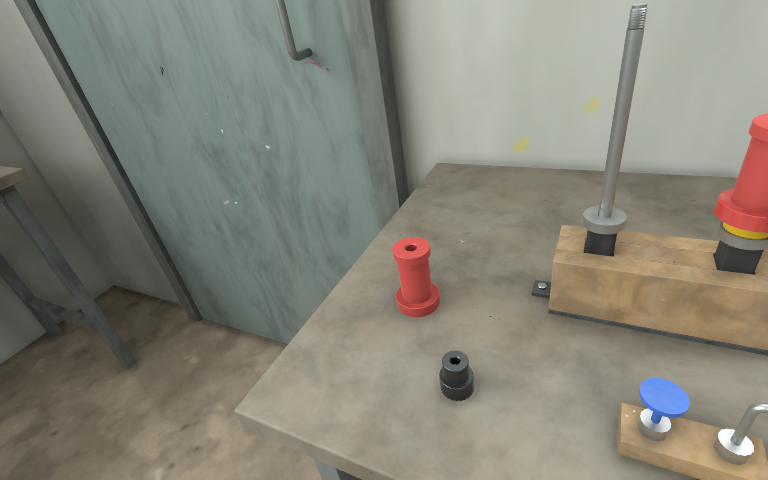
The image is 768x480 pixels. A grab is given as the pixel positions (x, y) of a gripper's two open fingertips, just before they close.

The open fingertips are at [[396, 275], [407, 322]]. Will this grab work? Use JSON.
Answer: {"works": false, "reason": "finger_hits_object"}

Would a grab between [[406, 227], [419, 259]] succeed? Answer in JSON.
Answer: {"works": false, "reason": "finger_hits_object"}

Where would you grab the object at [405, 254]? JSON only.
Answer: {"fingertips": [[386, 274], [440, 267]]}

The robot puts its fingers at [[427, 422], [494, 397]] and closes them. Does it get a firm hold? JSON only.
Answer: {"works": false, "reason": "misses"}

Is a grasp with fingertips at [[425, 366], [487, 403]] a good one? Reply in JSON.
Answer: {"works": true}

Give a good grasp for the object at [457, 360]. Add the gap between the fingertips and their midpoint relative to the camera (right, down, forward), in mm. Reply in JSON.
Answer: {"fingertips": [[428, 383], [485, 382]], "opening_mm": 53, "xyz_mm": [68, 134, 389]}

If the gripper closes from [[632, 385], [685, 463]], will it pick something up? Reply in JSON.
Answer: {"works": true}

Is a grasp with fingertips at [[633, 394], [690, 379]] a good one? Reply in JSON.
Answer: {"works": false, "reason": "finger_hits_object"}

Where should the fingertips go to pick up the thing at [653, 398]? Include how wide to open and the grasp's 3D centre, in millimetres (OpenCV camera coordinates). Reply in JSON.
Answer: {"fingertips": [[617, 403], [696, 439]], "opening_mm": 52, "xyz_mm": [204, 136, 312]}

